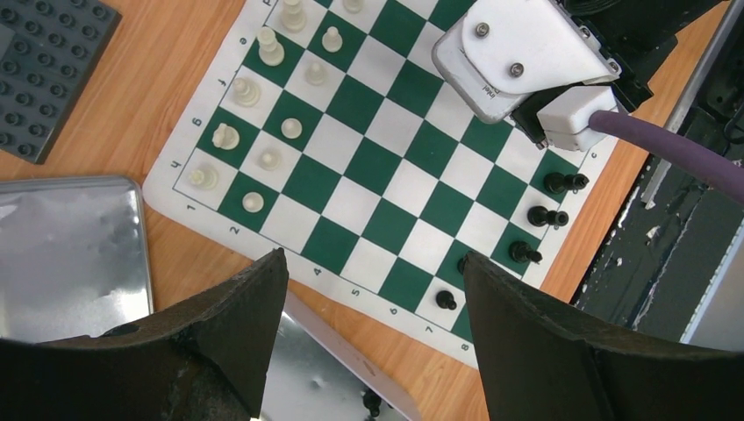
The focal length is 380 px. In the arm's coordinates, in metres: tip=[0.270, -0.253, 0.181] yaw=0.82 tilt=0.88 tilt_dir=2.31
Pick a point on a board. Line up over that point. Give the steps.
Board: at (404, 186)
Going straight down, the gripper lands at: (354, 231)
Error right in the picture: about 0.042 m
Error up in the picture: about 0.039 m
Picture right, in the arm's axes = (cos(yaw), sin(yaw)) = (cos(0.82), sin(0.82)) = (0.682, 0.731)
Picture up, in the arm's axes = (-sin(yaw), cos(yaw)) = (-0.731, 0.682)
Move = error right * picture right + error up * picture up = 0.042 * (0.682, 0.731) + 0.039 * (-0.731, 0.682) = (0.000, 0.057) m
Target = tip + move = (0.270, -0.253) + (0.000, 0.057) = (0.270, -0.196) m
Length of the move = sqrt(0.000^2 + 0.057^2) = 0.057 m
Lined up before moving (within 0.02 m)? 0.057 >= 0.02, so no
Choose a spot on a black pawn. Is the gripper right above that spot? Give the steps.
Black pawn: at (540, 217)
Going straight down, the gripper lands at: (354, 231)
Error right in the picture: about 0.162 m
Error up in the picture: about 0.014 m
Picture right, in the arm's axes = (cos(yaw), sin(yaw)) = (cos(0.82), sin(0.82)) = (0.682, 0.731)
Picture up, in the arm's axes = (-sin(yaw), cos(yaw)) = (-0.731, 0.682)
Move = error right * picture right + error up * picture up = 0.162 * (0.682, 0.731) + 0.014 * (-0.731, 0.682) = (0.100, 0.128) m
Target = tip + move = (0.270, -0.253) + (0.100, 0.128) = (0.370, -0.125) m
Length of the move = sqrt(0.100^2 + 0.128^2) = 0.162 m
Lined up (within 0.02 m)? 0.162 >= 0.02, so no
